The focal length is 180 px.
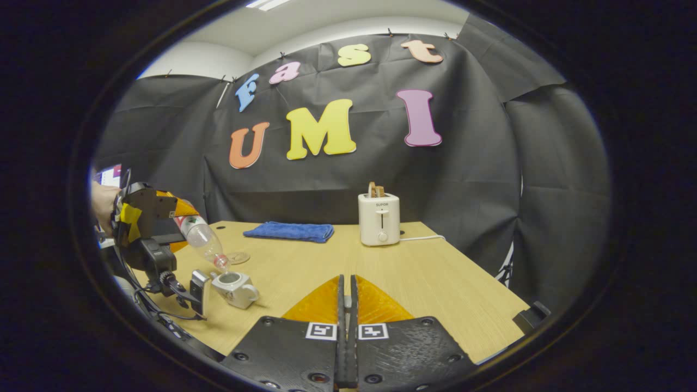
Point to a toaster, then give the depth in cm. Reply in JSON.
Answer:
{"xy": [379, 219], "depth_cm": 50.9}

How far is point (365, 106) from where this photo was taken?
2.265ft

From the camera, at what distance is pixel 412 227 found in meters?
0.675

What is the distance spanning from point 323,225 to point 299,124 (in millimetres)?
592

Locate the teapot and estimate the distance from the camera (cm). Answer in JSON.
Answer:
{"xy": [234, 288], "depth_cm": 18.7}

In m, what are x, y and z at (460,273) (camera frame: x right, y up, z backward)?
(0.238, -0.178, -0.292)

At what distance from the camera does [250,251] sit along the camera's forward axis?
0.477 meters

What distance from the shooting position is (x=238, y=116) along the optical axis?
0.901 m

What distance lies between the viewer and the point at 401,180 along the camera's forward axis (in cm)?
69.9

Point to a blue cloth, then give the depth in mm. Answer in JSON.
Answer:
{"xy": [288, 231], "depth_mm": 630}

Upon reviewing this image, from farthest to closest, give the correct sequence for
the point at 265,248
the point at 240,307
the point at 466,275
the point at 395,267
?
the point at 265,248 → the point at 395,267 → the point at 466,275 → the point at 240,307

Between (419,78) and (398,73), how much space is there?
4.31 inches

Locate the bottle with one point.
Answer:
(202,239)

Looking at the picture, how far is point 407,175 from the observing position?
2.256 feet

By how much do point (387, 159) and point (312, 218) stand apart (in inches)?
18.15

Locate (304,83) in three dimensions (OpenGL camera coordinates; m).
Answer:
(-0.273, 0.788, -0.779)

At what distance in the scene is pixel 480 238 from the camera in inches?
23.07

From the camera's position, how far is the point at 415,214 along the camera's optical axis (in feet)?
2.398

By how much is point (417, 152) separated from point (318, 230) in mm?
536

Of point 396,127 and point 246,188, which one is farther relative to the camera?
point 246,188

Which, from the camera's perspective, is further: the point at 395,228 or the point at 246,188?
the point at 246,188
